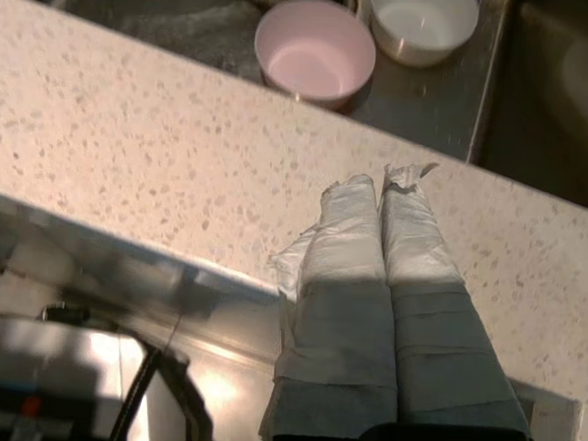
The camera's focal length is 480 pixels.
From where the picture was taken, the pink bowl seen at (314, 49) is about 51.9 cm away.
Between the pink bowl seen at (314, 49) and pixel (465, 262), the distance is 36.5 cm.
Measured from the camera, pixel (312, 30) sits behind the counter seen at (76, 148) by 28.7 cm.
